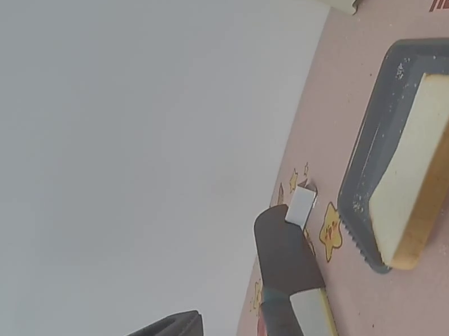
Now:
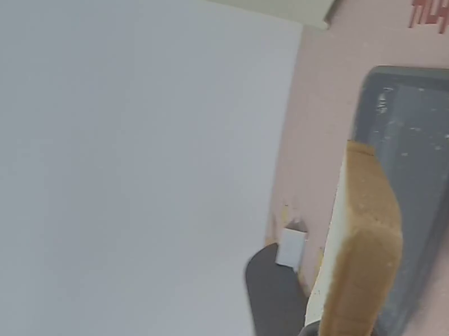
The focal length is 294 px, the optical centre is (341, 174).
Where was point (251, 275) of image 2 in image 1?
[259, 229]
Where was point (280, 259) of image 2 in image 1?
[288, 216]
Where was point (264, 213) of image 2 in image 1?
[272, 180]
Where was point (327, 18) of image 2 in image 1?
[356, 4]
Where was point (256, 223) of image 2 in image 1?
[264, 190]
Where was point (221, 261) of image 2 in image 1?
[222, 227]
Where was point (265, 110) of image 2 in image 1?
[284, 86]
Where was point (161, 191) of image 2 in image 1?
[176, 152]
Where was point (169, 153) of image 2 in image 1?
[189, 115]
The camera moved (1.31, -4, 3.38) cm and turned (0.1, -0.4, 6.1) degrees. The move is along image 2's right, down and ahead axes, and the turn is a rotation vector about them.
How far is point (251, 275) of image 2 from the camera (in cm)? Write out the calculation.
In image 1: (259, 229)
Lens distortion: too large to triangulate
Estimated depth ~ 32.1 cm
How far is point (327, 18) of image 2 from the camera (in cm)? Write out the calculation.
In image 1: (356, 4)
Lens distortion: too large to triangulate
Estimated depth ~ 32.7 cm
